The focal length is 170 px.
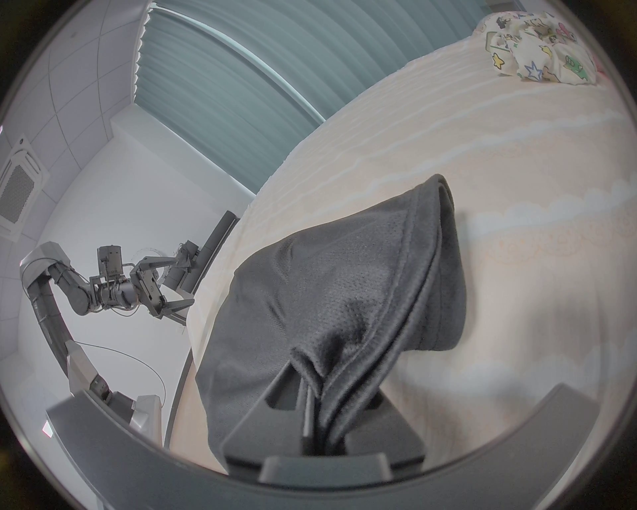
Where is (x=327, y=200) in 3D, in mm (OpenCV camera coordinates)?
(13, -74, 225)

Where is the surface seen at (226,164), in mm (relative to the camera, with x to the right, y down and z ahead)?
(-1273, -1266, 2055)

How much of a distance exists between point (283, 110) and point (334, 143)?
143.0 cm

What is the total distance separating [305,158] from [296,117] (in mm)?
1208

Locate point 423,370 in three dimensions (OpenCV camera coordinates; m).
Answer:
(0.047, 0.051, 0.061)

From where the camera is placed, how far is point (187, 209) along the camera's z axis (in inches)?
75.62

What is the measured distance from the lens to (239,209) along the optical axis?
2.325m

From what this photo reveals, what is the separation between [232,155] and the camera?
1891 millimetres

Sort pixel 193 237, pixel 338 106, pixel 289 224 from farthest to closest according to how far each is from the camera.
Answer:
pixel 193 237 > pixel 338 106 > pixel 289 224

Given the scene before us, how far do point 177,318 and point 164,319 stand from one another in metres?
0.204

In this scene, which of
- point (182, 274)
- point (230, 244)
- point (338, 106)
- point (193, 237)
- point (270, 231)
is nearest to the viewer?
point (270, 231)

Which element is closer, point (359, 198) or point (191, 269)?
point (359, 198)

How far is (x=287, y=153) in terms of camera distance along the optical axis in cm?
170.7

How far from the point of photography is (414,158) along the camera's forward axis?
0.139 metres

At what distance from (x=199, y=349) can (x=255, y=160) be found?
216.2 centimetres

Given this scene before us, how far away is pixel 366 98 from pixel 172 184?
8.129ft

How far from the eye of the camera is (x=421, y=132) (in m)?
0.150

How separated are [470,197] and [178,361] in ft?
9.807

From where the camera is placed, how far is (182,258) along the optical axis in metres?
1.678

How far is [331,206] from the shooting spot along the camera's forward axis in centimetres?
21.0

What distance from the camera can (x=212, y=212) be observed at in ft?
6.946

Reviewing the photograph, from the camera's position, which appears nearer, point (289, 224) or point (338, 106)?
point (289, 224)

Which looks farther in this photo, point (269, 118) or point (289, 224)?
point (269, 118)
